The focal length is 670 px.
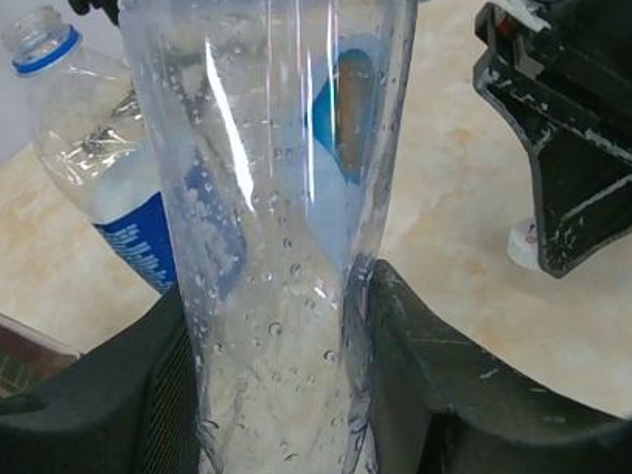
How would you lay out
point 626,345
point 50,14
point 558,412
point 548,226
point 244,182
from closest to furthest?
point 558,412, point 244,182, point 50,14, point 548,226, point 626,345

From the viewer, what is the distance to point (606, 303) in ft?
1.160

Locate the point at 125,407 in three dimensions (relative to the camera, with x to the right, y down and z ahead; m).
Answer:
(-0.020, 0.018, 0.072)

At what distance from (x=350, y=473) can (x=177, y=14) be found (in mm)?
82

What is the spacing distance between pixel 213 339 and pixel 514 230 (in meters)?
0.286

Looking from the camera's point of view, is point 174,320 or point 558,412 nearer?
point 558,412

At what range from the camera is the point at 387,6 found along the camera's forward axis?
0.106 m

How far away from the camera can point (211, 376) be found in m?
0.112

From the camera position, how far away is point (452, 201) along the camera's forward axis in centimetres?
43.2

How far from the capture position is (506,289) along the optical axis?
1.243 feet

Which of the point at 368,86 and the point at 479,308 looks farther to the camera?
the point at 479,308

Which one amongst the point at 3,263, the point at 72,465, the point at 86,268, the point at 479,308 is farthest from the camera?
the point at 3,263

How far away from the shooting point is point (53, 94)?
276 mm

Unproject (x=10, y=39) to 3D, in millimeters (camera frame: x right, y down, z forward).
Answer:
(-126, -81, 265)

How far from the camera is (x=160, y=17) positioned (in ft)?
0.325

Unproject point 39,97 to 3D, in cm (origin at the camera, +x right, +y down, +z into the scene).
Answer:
(-11.7, -5.9, 27.6)

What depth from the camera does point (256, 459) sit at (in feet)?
0.372

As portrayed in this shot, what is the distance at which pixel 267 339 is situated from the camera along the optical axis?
11.1 cm

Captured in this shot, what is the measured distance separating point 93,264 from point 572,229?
1.175ft

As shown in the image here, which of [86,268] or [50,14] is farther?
[86,268]

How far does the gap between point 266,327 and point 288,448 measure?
0.021 m

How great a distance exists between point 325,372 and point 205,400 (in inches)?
0.80

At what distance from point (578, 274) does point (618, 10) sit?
0.536ft
